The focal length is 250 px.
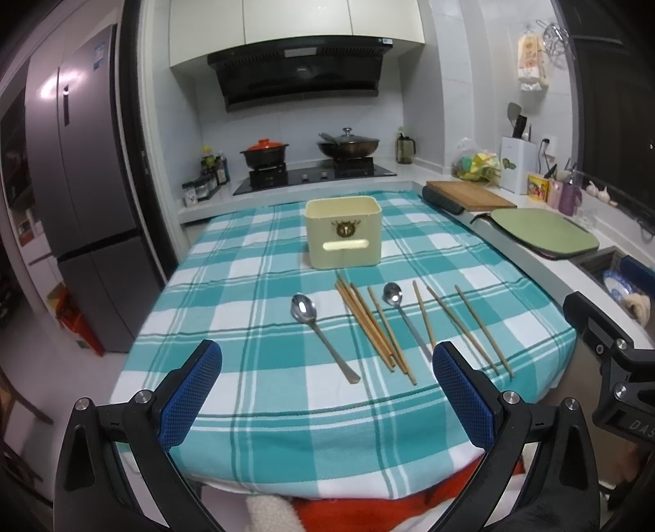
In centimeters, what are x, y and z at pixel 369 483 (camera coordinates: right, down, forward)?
(4.6, 22.3, 19.3)

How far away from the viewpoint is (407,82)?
3.695ft

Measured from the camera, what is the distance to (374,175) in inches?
42.76

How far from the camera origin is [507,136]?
0.763 meters

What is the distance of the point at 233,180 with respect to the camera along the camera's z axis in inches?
54.76

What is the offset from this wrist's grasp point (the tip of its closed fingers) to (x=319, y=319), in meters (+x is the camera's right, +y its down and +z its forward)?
(-0.009, 0.048, 0.295)

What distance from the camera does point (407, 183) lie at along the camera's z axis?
99.8cm

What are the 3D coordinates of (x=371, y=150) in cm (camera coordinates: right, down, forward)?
(22.8, -59.5, 113.8)

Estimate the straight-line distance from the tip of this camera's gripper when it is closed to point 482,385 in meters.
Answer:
0.083

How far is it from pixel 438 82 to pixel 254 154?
0.963m

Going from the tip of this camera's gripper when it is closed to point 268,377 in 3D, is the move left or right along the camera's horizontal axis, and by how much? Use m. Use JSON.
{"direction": "left", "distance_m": 0.080}

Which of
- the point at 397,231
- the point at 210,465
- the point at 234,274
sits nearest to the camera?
the point at 210,465

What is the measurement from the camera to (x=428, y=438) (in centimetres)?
22.7

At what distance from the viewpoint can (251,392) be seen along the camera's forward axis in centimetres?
30.6

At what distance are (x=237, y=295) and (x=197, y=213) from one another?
25.24 inches

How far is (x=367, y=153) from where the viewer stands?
1133 millimetres

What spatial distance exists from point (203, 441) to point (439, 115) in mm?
1396

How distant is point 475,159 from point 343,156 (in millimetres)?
617

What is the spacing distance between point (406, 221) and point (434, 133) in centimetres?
69.2

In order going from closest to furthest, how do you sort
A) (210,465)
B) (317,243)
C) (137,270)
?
(210,465)
(317,243)
(137,270)

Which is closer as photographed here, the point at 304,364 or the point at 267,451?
the point at 267,451

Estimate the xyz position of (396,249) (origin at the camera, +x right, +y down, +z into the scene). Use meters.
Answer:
(0.175, -0.053, 0.607)

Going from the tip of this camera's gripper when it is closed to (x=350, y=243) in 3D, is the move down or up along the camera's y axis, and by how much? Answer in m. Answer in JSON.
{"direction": "up", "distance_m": 0.092}

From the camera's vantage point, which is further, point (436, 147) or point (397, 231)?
point (436, 147)

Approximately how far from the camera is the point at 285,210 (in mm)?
940

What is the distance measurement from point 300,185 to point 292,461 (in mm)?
1013

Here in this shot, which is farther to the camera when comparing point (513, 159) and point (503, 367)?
point (513, 159)
